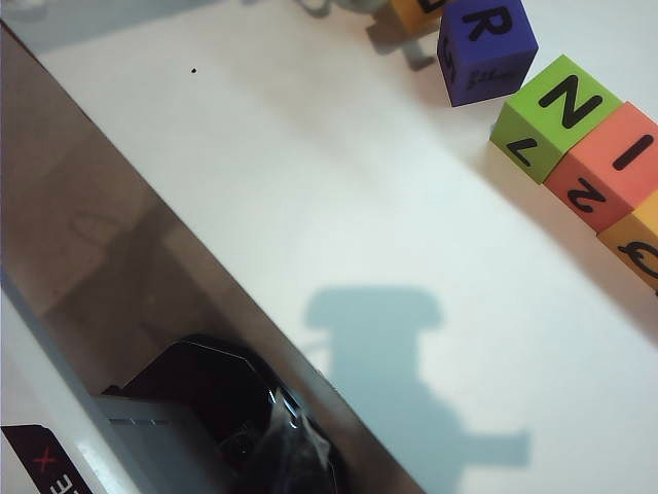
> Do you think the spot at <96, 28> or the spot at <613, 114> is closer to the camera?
the spot at <613, 114>
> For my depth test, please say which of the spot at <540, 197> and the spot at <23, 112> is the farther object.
the spot at <23, 112>
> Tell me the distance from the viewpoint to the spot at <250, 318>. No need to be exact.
106cm
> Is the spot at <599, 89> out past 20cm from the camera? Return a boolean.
true
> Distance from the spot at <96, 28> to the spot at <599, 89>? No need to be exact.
41cm
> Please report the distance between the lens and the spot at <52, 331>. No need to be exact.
111cm
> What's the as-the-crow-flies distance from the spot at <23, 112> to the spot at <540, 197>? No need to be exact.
143cm
